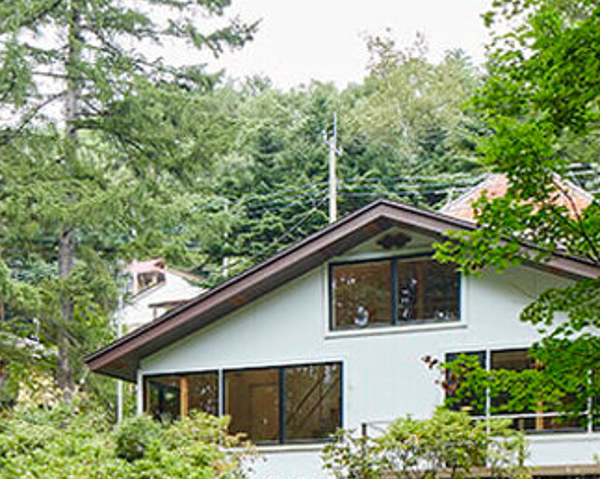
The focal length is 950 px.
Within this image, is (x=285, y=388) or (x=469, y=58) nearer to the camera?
(x=285, y=388)

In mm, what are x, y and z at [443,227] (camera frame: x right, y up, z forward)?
(2338, 192, 15538)

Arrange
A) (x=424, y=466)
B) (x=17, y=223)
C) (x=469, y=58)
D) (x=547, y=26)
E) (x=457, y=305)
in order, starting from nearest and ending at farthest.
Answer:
(x=547, y=26), (x=424, y=466), (x=457, y=305), (x=17, y=223), (x=469, y=58)

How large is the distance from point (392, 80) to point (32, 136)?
2113 centimetres

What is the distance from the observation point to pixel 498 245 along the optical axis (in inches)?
186

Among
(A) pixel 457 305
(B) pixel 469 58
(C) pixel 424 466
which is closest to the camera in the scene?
(C) pixel 424 466

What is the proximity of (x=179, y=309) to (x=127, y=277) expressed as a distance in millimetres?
8185

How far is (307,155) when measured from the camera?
112 ft

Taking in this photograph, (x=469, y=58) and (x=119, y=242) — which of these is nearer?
(x=119, y=242)

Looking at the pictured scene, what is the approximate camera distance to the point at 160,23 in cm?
2351

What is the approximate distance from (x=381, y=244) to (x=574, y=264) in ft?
12.0

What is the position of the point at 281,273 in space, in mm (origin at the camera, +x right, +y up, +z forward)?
(-329, -623, 17130)

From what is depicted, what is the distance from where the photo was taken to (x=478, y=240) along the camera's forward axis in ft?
15.0

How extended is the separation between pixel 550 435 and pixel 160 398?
7589mm

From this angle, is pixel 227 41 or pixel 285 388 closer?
pixel 285 388

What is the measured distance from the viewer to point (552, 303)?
4672 mm

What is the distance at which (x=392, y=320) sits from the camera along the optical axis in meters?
16.7

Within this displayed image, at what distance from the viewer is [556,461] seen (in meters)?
14.8

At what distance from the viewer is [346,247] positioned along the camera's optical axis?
16819mm

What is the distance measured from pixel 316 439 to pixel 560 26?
1344cm

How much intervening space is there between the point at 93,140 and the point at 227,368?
1466cm

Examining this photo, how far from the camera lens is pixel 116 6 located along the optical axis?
76.2 feet

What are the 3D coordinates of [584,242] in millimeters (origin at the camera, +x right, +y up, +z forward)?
(1383, -15, 4606)
